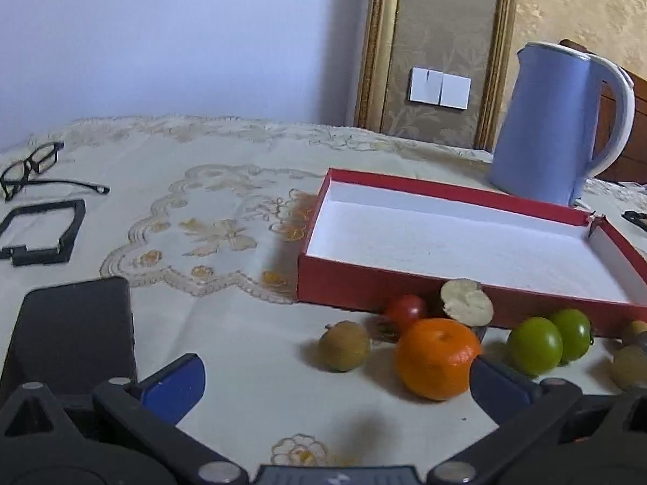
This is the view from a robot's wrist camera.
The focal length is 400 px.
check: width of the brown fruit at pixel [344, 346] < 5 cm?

Yes.

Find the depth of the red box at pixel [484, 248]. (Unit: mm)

358 mm.

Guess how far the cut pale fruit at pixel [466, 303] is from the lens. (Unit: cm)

22.4 cm.

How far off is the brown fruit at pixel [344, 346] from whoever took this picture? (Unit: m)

0.201 m.

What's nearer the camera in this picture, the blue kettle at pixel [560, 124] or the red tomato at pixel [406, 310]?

The red tomato.

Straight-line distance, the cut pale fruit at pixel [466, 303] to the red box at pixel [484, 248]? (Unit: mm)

153 mm.

